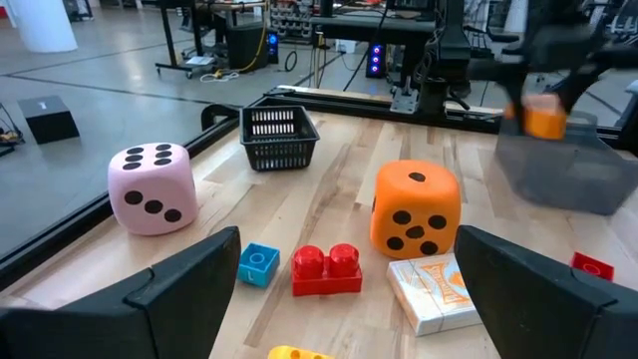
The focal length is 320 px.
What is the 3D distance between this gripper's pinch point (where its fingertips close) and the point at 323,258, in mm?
189

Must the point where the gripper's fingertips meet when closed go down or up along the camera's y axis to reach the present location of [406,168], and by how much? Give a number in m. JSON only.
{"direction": "up", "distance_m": 0.034}

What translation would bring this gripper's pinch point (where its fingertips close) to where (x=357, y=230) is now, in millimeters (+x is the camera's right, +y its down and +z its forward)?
(31, 37, 265)

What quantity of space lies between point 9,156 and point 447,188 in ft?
10.228

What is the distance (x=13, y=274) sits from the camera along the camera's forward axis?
11.63 inches

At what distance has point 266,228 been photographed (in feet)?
1.221

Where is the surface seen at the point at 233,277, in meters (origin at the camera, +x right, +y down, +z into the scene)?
(-0.027, 0.029, 0.100)

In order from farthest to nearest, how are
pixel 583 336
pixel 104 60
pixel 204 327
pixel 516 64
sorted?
pixel 104 60 → pixel 516 64 → pixel 204 327 → pixel 583 336

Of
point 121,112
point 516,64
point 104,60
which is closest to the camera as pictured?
point 516,64

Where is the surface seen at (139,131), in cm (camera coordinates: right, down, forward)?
(-157.3, -44.1, 275.7)

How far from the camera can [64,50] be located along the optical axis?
193.07 inches

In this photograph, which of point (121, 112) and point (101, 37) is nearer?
point (121, 112)

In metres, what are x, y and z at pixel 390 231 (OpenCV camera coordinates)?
(0.067, 0.048, 0.317)

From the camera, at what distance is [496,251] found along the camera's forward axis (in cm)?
8.6

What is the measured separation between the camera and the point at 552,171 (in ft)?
1.309

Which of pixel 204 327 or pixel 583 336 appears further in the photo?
pixel 204 327

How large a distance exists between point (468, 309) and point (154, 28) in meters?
7.313

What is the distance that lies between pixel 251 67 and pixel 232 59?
0.295 meters

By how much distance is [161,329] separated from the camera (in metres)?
0.063

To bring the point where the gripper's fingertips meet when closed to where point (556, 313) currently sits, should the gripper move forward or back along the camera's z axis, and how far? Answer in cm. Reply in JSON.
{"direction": "back", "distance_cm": 4.2}

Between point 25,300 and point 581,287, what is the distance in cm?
38.8

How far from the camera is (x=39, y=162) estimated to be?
2251 millimetres

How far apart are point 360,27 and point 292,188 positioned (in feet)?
2.847

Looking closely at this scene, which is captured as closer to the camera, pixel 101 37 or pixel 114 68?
pixel 114 68

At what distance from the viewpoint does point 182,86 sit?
3870 mm

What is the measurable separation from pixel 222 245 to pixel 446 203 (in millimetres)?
250

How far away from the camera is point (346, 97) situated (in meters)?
0.768
